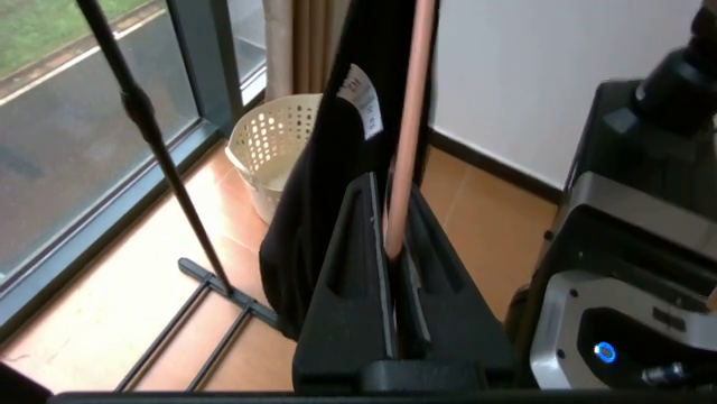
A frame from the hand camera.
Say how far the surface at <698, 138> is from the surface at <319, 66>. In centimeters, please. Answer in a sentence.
Going straight from the surface at <698, 138> to the surface at <319, 66> covers 117.5 cm.

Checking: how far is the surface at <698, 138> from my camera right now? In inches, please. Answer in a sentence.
In this image, the depth of the surface at <698, 138> is roughly 17.5 in.

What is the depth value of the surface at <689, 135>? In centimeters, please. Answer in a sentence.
The surface at <689, 135> appears at a camera distance of 44.2 cm.

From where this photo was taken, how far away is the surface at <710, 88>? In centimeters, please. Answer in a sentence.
Measured from the camera, the surface at <710, 88> is 39.8 cm away.

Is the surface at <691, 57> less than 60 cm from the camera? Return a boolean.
True

